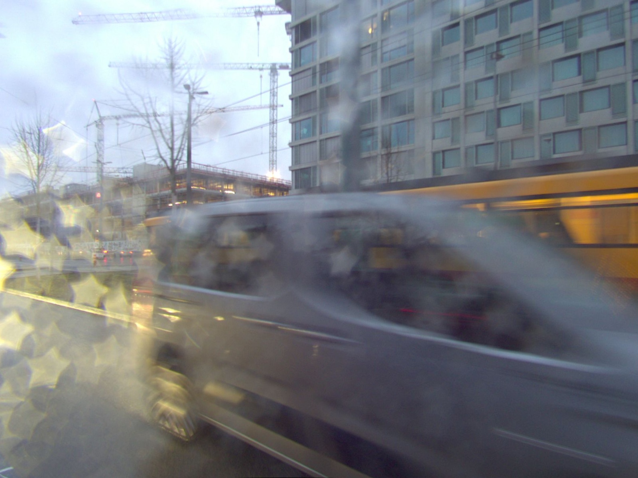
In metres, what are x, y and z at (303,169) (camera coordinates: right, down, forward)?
(-2.04, -8.60, 50.65)

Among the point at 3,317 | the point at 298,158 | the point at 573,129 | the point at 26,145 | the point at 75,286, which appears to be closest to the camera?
the point at 3,317

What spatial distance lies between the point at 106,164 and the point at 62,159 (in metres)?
38.7

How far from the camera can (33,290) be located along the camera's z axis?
11901mm

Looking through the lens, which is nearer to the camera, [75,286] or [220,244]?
[220,244]

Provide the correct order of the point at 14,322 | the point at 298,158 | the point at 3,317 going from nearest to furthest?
1. the point at 14,322
2. the point at 3,317
3. the point at 298,158

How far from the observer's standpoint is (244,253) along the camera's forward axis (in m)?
2.61

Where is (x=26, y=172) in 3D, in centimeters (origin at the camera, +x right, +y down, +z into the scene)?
(-1197, -264, 1540)

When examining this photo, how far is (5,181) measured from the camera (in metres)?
15.0

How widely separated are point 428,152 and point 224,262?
38520 millimetres

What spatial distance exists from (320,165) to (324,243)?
47.9 meters

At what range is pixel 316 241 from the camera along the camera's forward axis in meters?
1.94

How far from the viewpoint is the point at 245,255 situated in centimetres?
253

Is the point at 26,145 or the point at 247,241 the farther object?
the point at 26,145

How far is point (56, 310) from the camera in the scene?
907cm

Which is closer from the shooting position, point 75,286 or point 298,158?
point 75,286

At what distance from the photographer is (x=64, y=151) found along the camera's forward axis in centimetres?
1550

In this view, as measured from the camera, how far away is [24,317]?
8.01 m

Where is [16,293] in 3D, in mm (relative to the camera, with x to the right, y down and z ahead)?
(-9462, 1657, 11771)

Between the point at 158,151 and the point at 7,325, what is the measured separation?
4.71 m

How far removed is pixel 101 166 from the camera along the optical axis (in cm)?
4981

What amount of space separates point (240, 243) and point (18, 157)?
705 inches

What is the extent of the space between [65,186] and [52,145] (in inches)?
65.4
